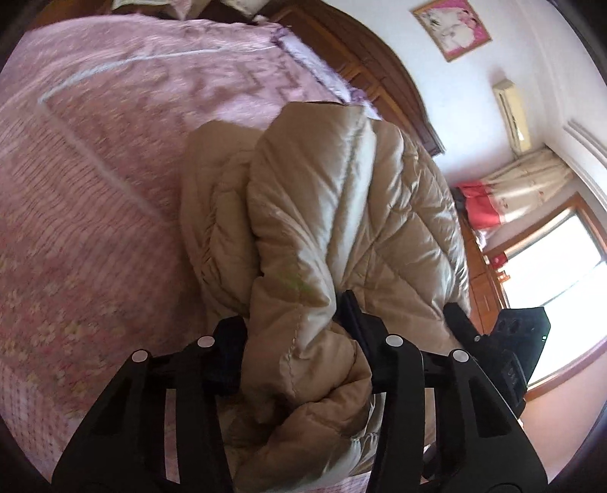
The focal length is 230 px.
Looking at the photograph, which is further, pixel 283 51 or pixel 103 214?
pixel 283 51

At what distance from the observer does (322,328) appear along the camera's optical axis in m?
0.08

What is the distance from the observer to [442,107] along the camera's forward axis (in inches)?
60.78

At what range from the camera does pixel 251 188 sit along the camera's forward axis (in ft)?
0.32

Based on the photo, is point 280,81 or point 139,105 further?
point 280,81

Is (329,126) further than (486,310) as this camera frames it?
No

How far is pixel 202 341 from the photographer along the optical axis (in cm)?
7.3

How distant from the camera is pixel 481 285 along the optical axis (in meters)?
1.44

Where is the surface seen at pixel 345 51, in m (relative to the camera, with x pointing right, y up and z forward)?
(0.350, 1.480, 1.311)

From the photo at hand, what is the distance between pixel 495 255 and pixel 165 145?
104.54 inches

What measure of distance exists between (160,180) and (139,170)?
0.83 inches

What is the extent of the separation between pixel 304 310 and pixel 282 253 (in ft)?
0.07

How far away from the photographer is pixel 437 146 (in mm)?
1837

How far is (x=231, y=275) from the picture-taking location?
0.310 ft

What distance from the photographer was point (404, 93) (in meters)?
1.53

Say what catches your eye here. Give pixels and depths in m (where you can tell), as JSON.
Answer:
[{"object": "pink floral bedspread", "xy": [95, 182]}, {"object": "bright window", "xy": [558, 261]}, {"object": "air conditioner", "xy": [510, 110]}, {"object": "dark wooden headboard", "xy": [383, 76], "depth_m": 1.450}]

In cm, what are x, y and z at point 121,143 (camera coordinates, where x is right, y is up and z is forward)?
(-15.4, 8.6, 14.0)

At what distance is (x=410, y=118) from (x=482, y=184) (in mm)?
1096
